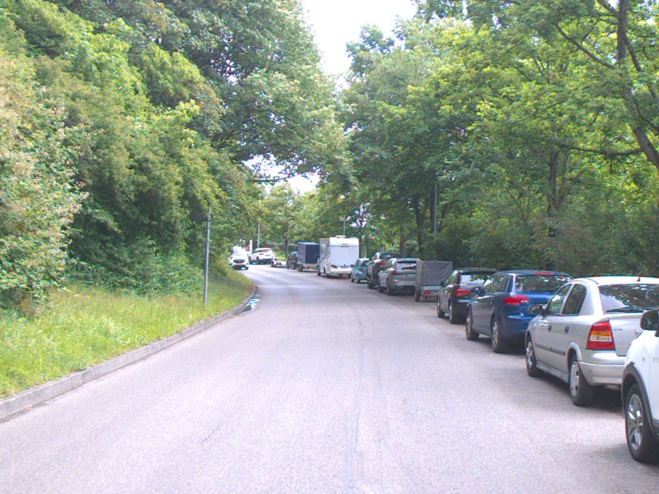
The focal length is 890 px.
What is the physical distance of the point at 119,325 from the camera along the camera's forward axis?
51.5ft

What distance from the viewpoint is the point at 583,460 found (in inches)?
281

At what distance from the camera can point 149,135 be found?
70.4 feet

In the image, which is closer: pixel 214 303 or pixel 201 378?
pixel 201 378

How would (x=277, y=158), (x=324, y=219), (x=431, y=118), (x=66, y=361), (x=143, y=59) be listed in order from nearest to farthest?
1. (x=66, y=361)
2. (x=143, y=59)
3. (x=431, y=118)
4. (x=277, y=158)
5. (x=324, y=219)

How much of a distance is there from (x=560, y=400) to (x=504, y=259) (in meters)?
21.1

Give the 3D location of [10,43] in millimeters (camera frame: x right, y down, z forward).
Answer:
(-6065, -3707, 17605)

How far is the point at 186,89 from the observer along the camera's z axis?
25812 mm

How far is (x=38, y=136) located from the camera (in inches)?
627

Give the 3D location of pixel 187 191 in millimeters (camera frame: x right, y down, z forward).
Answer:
(-3724, -1402, 23854)

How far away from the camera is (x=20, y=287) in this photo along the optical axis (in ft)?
44.5

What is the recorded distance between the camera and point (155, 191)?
20.8 m

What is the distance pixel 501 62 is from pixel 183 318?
872cm

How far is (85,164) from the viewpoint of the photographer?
18143 mm

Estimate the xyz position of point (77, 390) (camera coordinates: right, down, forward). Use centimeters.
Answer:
(-308, 168, 1116)

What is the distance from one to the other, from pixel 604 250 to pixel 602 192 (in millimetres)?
1845

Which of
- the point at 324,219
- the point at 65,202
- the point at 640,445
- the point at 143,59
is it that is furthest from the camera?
the point at 324,219

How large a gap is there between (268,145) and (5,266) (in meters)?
26.1

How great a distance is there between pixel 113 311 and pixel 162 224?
6.67 m

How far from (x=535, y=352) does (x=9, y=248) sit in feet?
25.1

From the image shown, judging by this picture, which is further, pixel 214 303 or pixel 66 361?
pixel 214 303

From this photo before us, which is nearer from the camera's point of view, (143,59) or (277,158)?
(143,59)

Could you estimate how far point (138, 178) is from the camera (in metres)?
20.2
